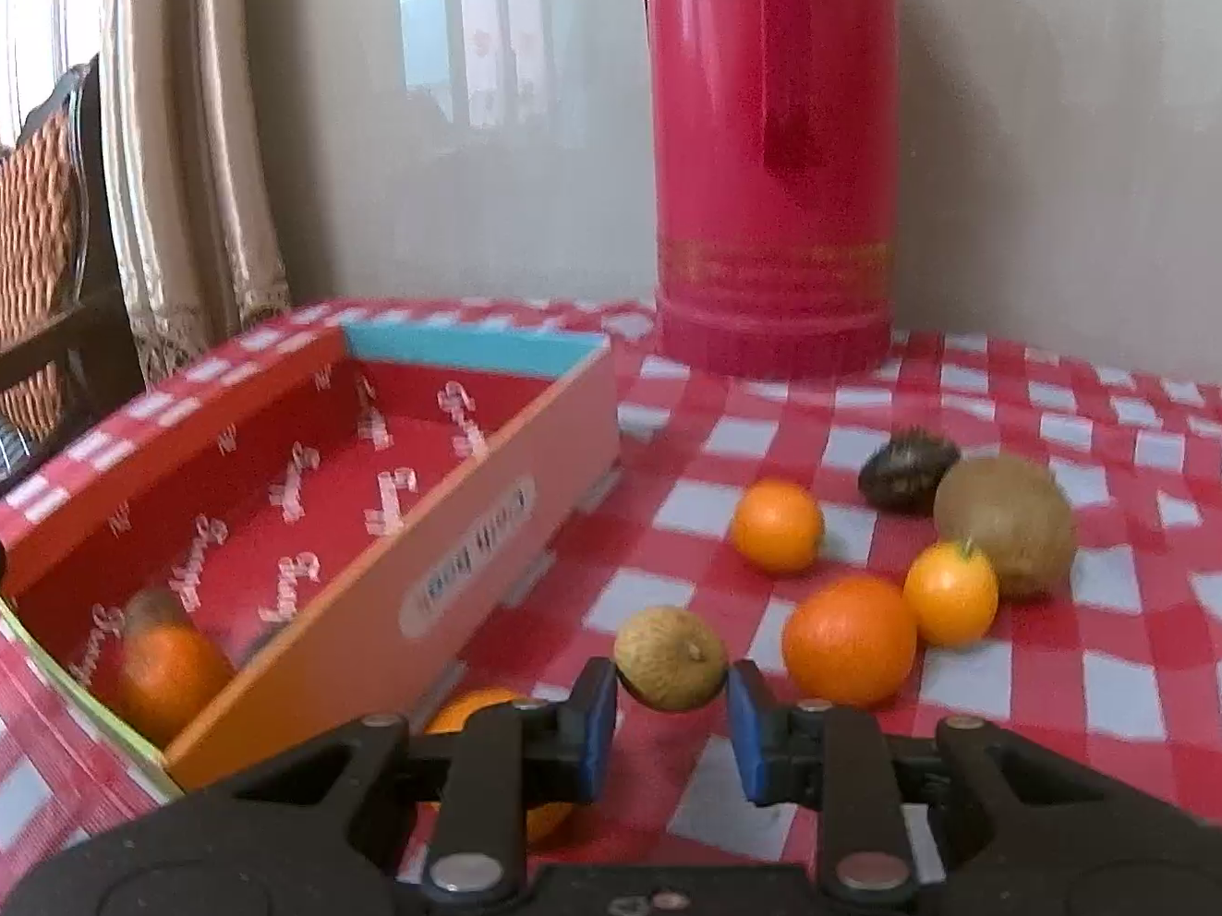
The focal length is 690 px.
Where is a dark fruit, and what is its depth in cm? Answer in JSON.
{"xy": [902, 476], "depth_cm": 25.9}
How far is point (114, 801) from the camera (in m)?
0.15
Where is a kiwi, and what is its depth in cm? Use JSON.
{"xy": [1005, 505], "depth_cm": 21.4}
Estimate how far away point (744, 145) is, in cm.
31.0
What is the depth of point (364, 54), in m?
0.49
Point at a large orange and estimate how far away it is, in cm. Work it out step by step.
Position in the image: (852, 638)
Endpoints: (790, 676), (912, 615)
Size in the image = √((912 - 790)² + (676 - 615)²) = 136 px
Actual size ≈ 3.8 cm
Distance = focal length × actual size / size in the image = 690 × 3.8 / 136 = 19.3 cm
